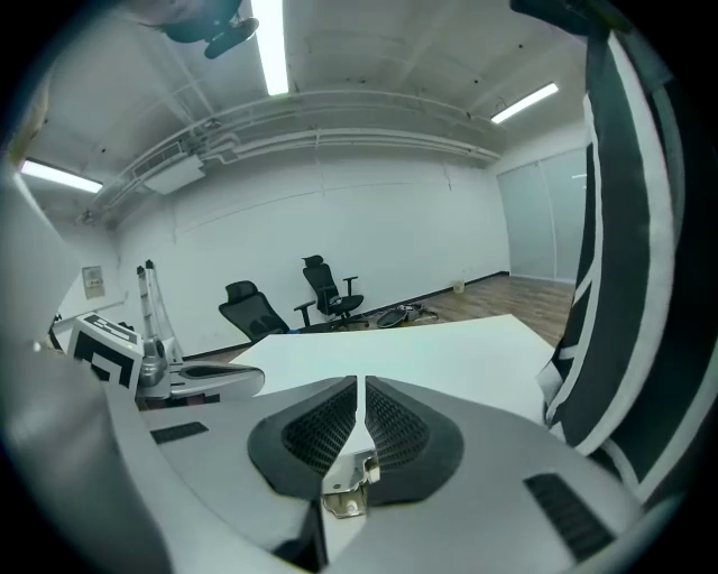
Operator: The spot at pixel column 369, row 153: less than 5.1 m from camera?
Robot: yes
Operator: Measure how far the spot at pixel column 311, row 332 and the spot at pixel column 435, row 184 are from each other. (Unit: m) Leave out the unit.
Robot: 3.35
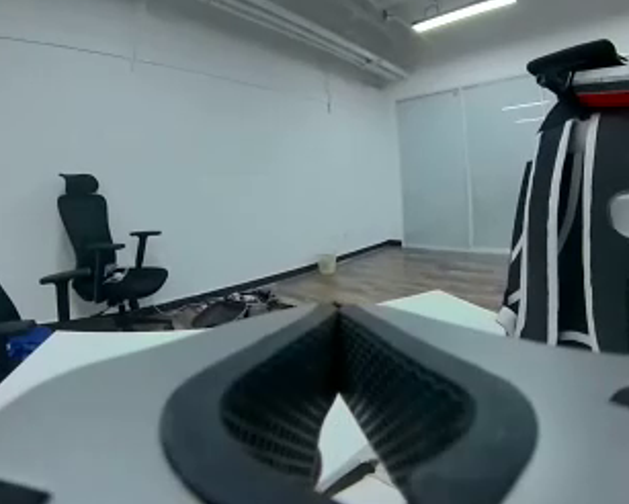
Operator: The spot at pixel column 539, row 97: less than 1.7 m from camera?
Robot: no
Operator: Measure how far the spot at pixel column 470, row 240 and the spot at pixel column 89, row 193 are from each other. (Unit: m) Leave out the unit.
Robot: 4.50
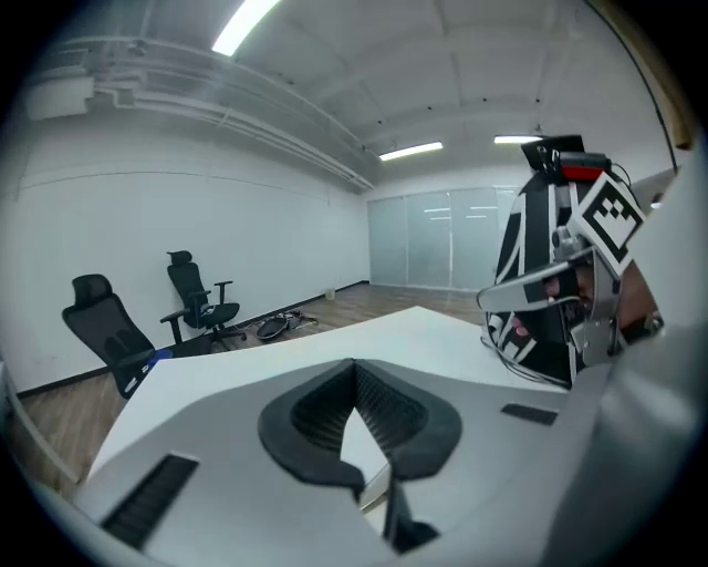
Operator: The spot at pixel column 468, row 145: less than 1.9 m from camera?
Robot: no
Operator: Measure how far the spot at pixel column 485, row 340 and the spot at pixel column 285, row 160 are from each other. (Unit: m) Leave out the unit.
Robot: 3.56
